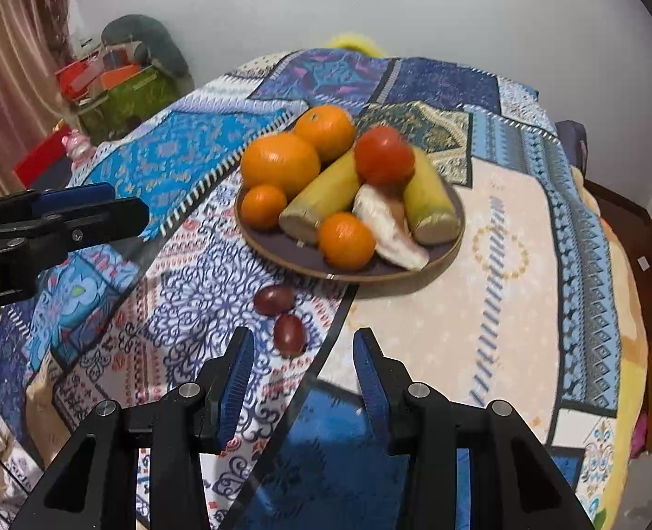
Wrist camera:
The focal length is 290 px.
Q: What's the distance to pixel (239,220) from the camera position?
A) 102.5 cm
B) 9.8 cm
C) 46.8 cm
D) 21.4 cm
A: D)
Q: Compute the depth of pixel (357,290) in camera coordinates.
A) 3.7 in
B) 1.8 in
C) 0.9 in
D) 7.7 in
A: D)
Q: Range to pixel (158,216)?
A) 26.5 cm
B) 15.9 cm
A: A)
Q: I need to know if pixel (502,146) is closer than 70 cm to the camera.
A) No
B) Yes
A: B)
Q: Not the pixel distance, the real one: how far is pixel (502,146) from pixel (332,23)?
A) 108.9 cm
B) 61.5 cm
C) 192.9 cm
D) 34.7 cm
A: A)
